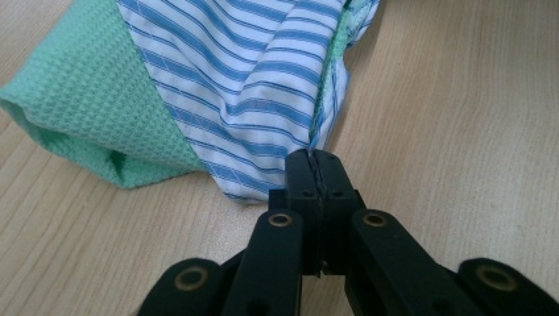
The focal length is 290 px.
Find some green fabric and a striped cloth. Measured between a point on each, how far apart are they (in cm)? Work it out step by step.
Green fabric: pixel (81, 98), depth ~ 9.3 cm
Striped cloth: pixel (237, 59), depth ~ 11.2 cm
Gap across the image ~ 5.2 cm
Depth gap = 11.2 - 9.3 = 1.9 cm
Straight-line distance = sqrt(gap across the image**2 + depth gap**2) = sqrt(5.2**2 + 1.9**2) = 5.5 cm
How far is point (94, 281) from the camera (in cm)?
10.9
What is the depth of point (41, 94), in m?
0.089
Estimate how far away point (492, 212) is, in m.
0.113
